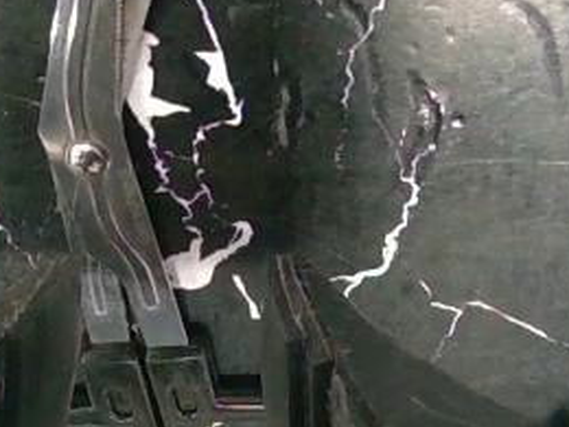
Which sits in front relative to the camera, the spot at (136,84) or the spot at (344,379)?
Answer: spot at (344,379)
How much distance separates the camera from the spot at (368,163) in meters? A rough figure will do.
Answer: 0.15
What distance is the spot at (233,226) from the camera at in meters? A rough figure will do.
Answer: 0.15
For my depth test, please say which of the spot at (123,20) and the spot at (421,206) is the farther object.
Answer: spot at (421,206)
